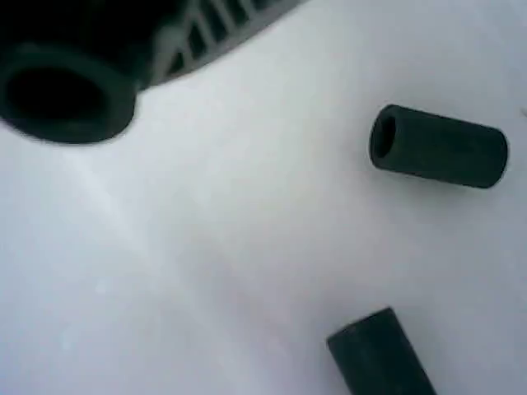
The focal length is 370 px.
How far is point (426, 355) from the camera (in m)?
0.114
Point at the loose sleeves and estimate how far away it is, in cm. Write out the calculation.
Position in the image: (436, 147)
Endpoints: (432, 179), (445, 116)
Apparent size = sqrt((445 - 432)^2 + (179 - 116)^2) = 64 px
Actual size ≈ 1.9 cm
Distance from the camera = focal length * actual size / apparent size = 370 * 1.9 / 64 = 11.0 cm
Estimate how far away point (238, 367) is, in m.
0.097
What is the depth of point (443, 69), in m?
0.138
